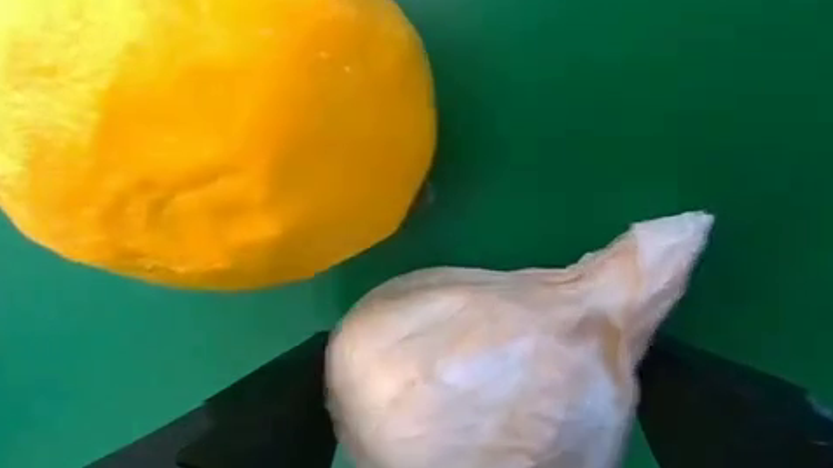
A tool is carried from the yellow lemon straight over to the garlic bulb. Does it head left or right in the picture? Answer: right
To put the yellow lemon dead centre, is aiming the camera a bit more to the right the correct fix? Answer: no
If objects were handed over in order from the top of the image to the bottom, which of the garlic bulb or the yellow lemon would be handed over first? Answer: the yellow lemon
